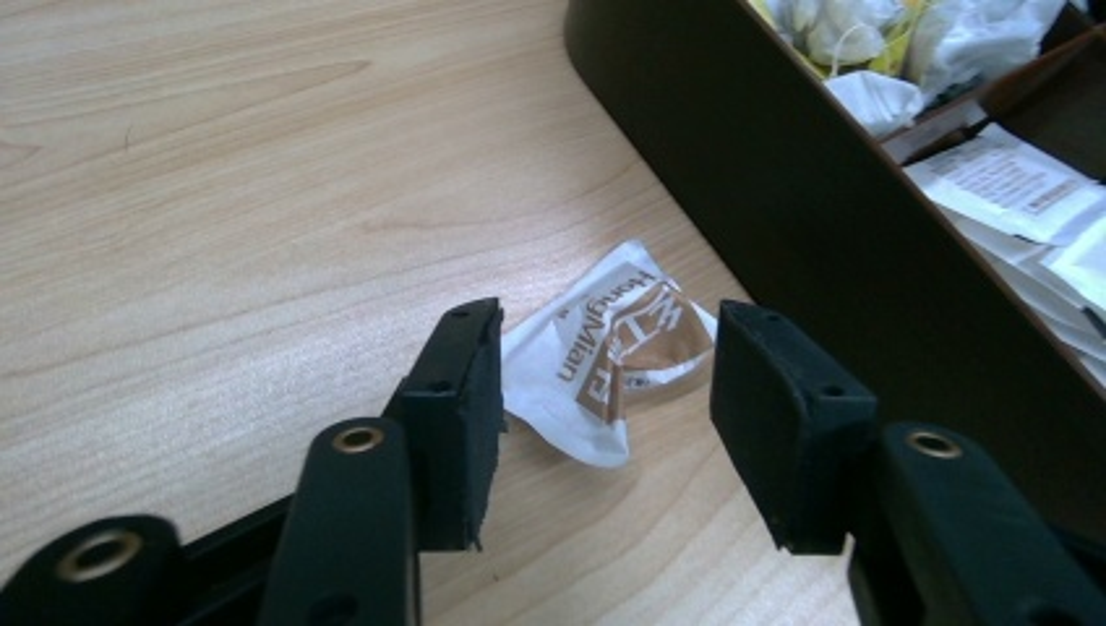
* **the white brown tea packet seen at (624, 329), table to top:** 1.8 cm
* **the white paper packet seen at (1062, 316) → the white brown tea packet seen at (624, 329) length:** 12.2 cm
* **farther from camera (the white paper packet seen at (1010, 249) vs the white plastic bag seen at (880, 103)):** The white paper packet
